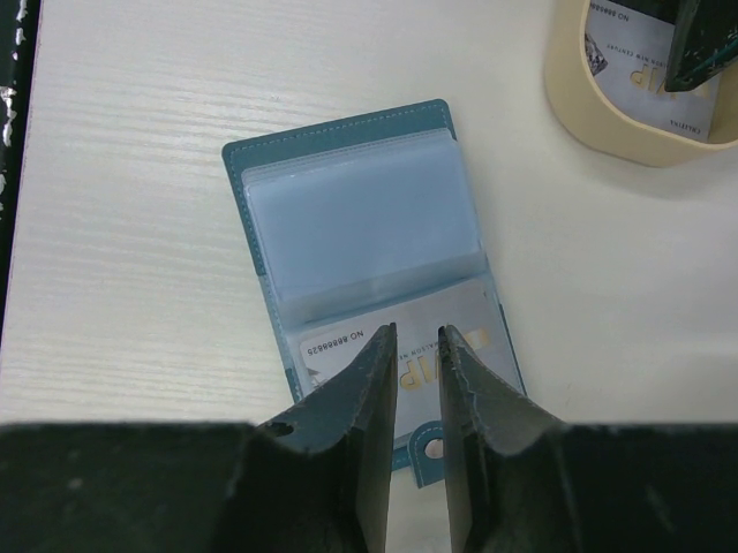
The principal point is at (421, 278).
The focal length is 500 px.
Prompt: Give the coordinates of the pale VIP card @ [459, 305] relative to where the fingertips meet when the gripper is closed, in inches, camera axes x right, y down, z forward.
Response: (0.7, -0.2, 3.0)

